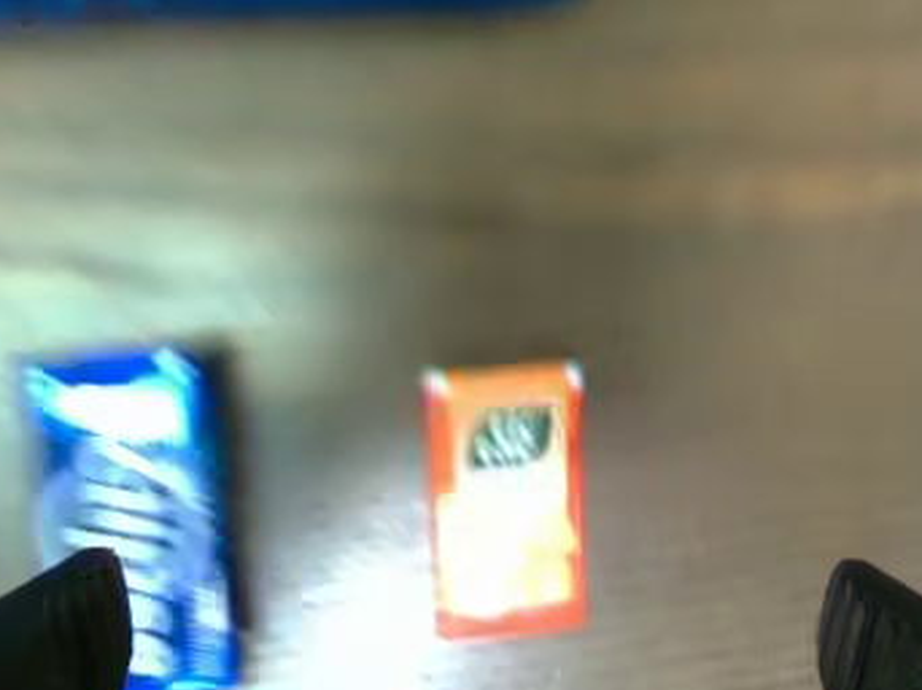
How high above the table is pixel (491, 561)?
21 millimeters
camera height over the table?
227 millimeters
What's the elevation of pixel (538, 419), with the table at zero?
23 millimeters
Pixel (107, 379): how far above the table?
20 millimeters
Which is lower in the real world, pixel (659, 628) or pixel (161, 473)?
pixel (659, 628)
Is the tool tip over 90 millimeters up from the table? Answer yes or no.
yes
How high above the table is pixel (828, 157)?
0 millimeters
